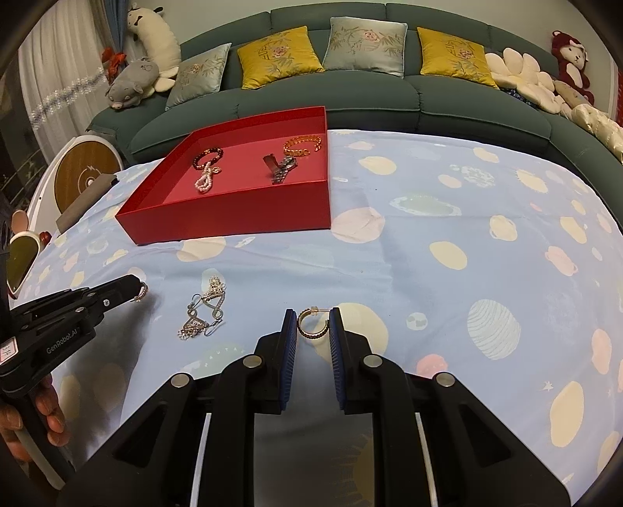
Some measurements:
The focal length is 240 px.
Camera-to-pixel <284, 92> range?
30.8 inches
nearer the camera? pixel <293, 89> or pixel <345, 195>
pixel <345, 195>
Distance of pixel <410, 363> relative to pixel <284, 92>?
38.2 inches
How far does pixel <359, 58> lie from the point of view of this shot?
34.1 inches
